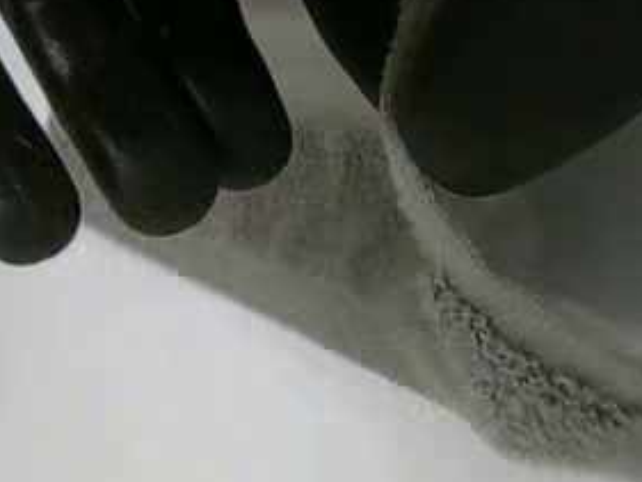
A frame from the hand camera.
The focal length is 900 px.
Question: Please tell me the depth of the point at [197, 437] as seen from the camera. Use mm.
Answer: Around 336 millimetres

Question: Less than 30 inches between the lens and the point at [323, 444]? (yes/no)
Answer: Yes

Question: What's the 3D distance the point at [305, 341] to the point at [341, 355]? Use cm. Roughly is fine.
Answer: Around 2 centimetres

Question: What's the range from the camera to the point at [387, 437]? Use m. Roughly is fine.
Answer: Around 0.26 metres

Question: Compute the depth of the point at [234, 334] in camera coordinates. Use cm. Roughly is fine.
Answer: Around 32 centimetres

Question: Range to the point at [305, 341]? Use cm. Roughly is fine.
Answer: Around 29 centimetres

